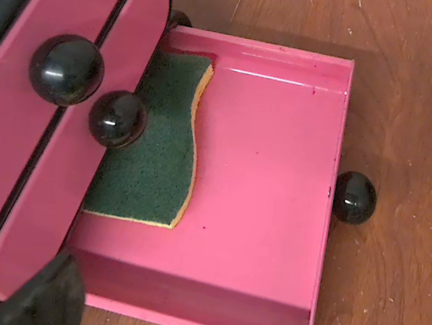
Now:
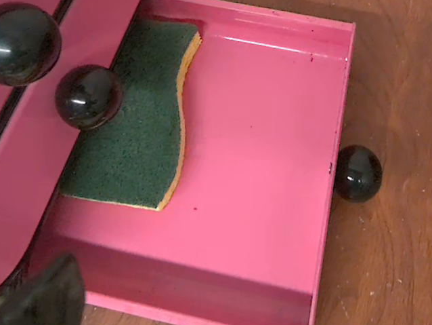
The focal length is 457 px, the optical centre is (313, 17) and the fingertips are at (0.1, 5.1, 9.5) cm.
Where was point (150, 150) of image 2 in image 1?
[166, 171]
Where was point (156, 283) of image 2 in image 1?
[167, 294]
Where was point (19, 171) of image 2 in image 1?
[54, 185]
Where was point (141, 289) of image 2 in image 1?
[154, 299]
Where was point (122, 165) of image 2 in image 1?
[140, 184]
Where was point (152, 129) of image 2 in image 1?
[168, 152]
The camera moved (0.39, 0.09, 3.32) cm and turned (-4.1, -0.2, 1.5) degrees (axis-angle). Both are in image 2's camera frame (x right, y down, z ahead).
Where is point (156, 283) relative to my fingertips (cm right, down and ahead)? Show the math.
Match in image 1: (167, 294)
Lens distortion: small
Corrected for the turn = (167, 294) rotated by (4.1, 0.2, -1.5) degrees = (181, 254)
Parallax in y = 254 − 283 = -29 px
Pixels from centre = 254 − 17 = 237 px
Depth = (focal length × move down − pixels from centre × move ahead) / parallax = (457 × 0.09 − 237 × 3.32) / (-29) = (41.13 − 786.84) / (-29) = -745.71 / (-29) = 25.7 cm
Right of the camera ≈ -8.8 cm
Down from the camera ≈ 14.0 cm
From the fingertips = (right, down, depth) − fingertips = (-8.8, 14.0, 25.7) − (0.1, 5.1, 9.5) = (-8.9, 8.9, 16.2) cm
Between the fingers? no
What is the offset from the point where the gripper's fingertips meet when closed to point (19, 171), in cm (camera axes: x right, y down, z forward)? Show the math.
Match in image 1: (54, 185)
Lens distortion: small
Corrected for the turn = (54, 185) rotated by (4.1, 0.2, -1.5) degrees = (66, 155)
Parallax in x = 66 − 19 = 47 px
Pixels from centre = 66 − 313 = -247 px
Depth = (focal length × move right − pixels from centre × move ahead) / parallax = (457 × 0.39 − (-247) × 3.32) / 47 = (178.23 − (-820.04)) / 47 = 998.27 / 47 = 21.2 cm
Right of the camera ≈ -13.6 cm
Down from the camera ≈ 6.7 cm
From the fingertips = (right, down, depth) − fingertips = (-13.6, 6.7, 21.2) − (0.1, 5.1, 9.5) = (-13.7, 1.6, 11.7) cm
Between the fingers? no
